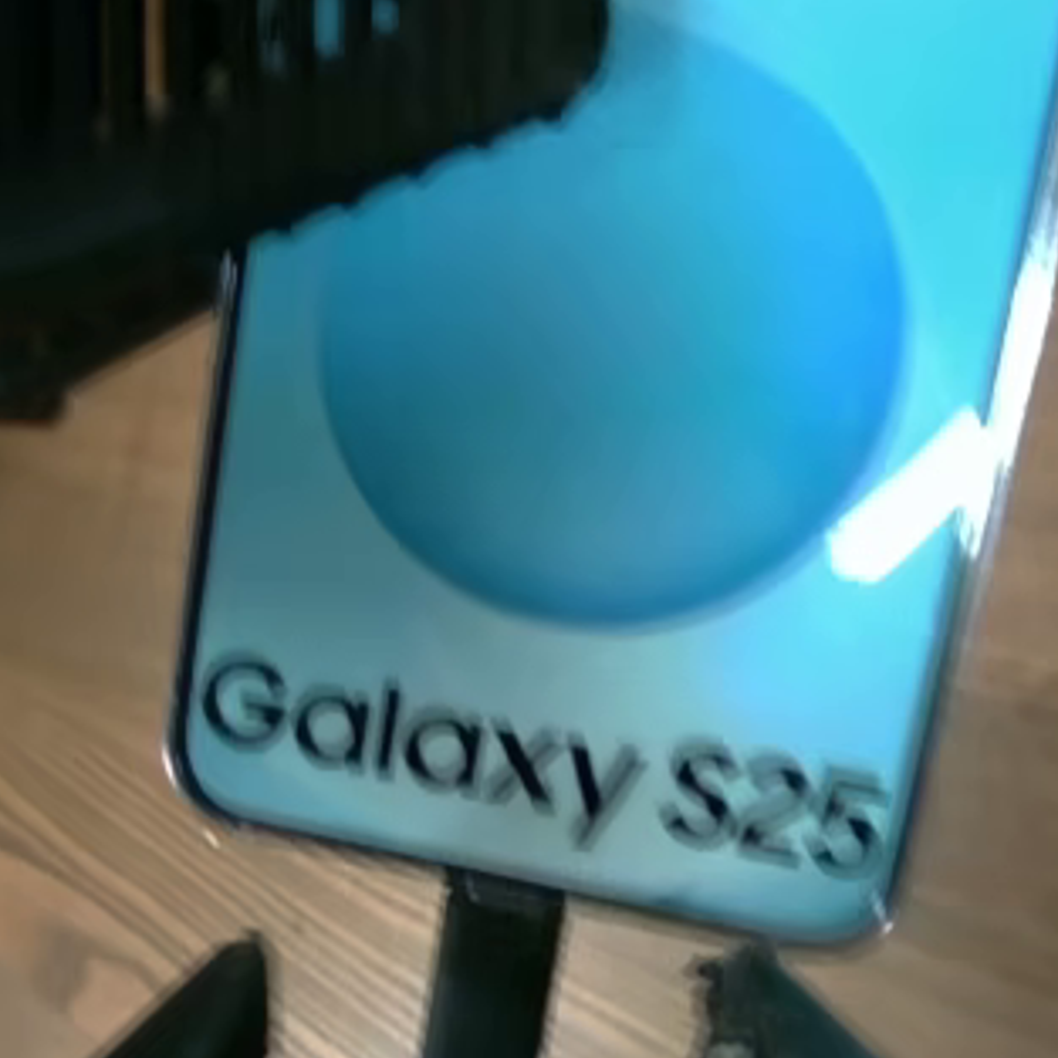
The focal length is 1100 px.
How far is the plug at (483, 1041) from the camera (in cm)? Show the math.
True size ≈ 1.2 cm
Endpoints: (423, 1031), (543, 1052)
Apparent size = √((543 - 423)² + (1052 - 1031)²) = 122 px
Depth = focal length × true size / apparent size = 1100 × 1.2 / 122 = 10.8 cm
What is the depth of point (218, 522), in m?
0.104
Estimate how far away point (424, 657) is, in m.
0.101
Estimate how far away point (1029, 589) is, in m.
0.325
